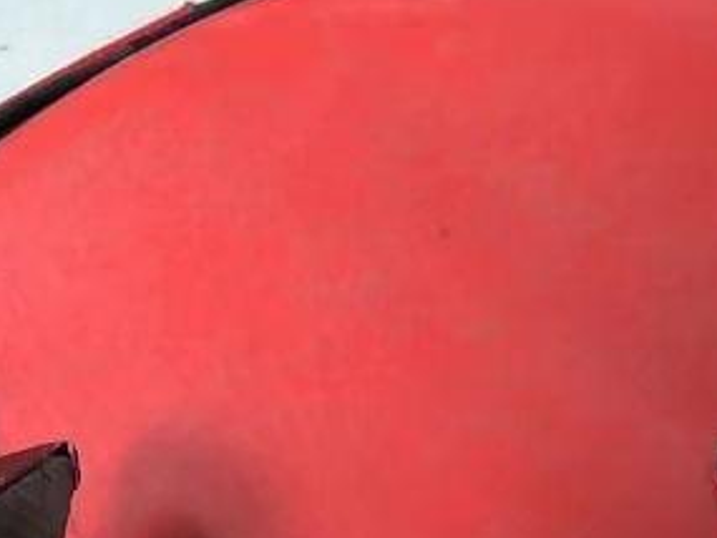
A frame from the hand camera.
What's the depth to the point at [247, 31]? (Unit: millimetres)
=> Close to 152 millimetres.
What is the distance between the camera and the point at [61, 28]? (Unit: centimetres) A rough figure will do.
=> Somewhere near 20 centimetres.
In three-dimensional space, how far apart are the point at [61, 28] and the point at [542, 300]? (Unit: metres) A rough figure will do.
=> Around 0.12 metres.
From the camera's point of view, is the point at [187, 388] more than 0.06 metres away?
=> yes
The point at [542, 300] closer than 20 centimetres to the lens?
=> yes
